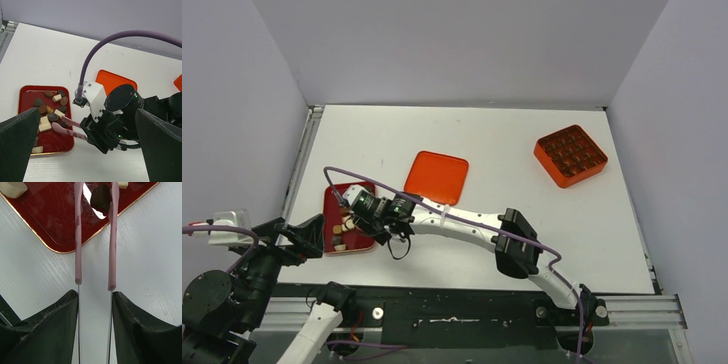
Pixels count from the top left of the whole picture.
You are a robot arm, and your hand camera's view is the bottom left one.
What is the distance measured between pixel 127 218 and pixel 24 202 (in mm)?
134

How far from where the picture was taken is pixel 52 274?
9.19 inches

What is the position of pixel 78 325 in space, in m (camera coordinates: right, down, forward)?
(-0.019, 0.082, 0.256)

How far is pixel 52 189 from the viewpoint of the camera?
0.203 meters

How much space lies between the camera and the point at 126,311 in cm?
8.9

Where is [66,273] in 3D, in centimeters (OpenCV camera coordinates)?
(-3.5, 0.1, 23.4)

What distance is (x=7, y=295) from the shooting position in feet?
0.784

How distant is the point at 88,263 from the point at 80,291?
43 mm

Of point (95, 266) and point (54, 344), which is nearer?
point (54, 344)

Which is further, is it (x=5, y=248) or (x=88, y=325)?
(x=88, y=325)

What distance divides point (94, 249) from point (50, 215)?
2.86 inches

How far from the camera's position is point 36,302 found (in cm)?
24.3

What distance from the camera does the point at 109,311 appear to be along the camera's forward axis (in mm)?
251

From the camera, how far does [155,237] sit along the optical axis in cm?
22.4

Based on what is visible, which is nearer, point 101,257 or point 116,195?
point 116,195

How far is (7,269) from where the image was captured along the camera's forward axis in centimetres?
22.9

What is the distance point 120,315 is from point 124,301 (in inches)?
0.63
